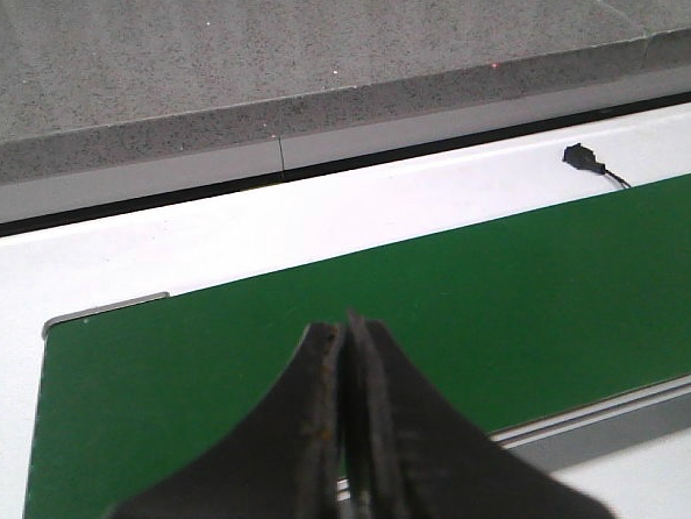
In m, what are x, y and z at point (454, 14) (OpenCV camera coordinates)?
(0.118, -0.267, 0.611)

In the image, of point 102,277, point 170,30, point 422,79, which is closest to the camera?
point 102,277

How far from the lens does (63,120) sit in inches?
19.21

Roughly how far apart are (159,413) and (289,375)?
25.3cm

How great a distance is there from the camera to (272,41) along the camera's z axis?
1.917 feet

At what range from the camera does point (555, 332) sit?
0.343 metres

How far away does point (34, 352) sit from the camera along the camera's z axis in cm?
43.6

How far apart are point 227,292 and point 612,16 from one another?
49.8 cm

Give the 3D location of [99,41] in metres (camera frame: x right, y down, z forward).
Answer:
(-0.263, -0.234, 0.602)

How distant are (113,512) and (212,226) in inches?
19.15

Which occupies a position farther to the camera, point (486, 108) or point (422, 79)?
point (486, 108)

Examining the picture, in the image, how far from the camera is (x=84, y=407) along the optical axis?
32.4 cm

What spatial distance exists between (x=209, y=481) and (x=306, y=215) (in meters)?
0.476

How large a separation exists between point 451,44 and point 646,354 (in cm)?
35.9

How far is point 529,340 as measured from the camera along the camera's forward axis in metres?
0.340

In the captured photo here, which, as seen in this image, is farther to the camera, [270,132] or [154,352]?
[270,132]

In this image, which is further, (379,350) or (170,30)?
(170,30)

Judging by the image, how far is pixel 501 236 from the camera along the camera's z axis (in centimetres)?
40.2

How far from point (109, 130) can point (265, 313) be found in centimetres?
24.0

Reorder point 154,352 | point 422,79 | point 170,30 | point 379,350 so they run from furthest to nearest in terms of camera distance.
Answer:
point 170,30 → point 422,79 → point 154,352 → point 379,350

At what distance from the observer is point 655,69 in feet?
1.933

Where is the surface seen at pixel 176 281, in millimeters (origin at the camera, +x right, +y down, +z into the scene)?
(-142, 18, 481)

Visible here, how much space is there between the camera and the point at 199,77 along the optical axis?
0.534 m
